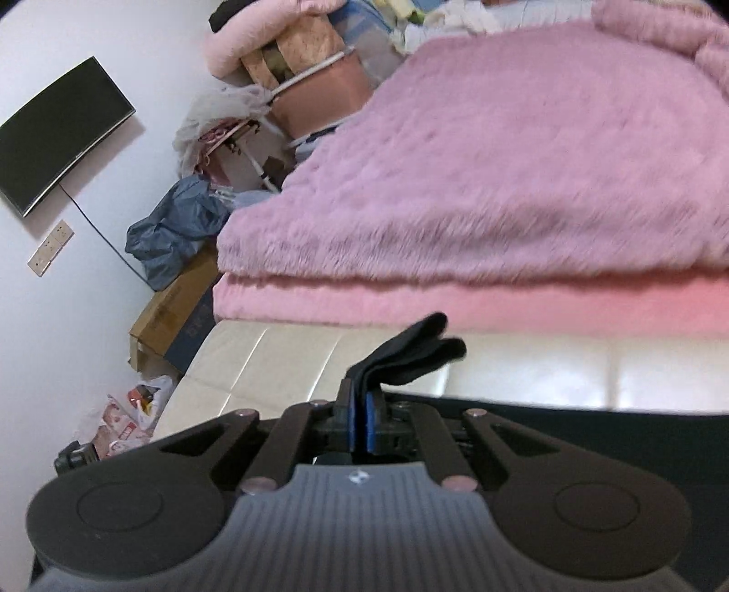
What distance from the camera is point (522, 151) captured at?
1.540ft

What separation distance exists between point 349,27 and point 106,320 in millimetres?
2052

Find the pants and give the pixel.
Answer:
[410, 355]

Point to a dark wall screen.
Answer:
(59, 132)

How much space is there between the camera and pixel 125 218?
4.186 ft

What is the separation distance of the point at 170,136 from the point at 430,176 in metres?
1.533

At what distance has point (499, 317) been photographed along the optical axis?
1.326 ft

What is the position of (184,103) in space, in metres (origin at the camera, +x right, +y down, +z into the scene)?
(-0.943, -1.092, 1.418)

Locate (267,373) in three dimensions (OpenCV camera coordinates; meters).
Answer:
(-0.160, 0.115, 0.572)

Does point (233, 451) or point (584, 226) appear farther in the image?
point (584, 226)

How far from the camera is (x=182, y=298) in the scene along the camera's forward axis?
4.263ft

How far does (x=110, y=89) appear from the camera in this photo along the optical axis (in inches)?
39.72

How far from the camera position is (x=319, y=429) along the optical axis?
0.091m

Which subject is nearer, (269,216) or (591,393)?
(591,393)

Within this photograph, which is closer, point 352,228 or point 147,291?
point 352,228

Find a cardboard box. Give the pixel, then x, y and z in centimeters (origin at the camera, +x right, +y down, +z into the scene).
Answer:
(182, 310), at (-74.8, 1.5, 130.2)

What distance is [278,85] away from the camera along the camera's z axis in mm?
1575

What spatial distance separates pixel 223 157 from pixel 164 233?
585mm

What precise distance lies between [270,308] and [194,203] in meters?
0.953

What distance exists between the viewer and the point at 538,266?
0.362m

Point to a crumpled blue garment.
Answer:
(178, 227)
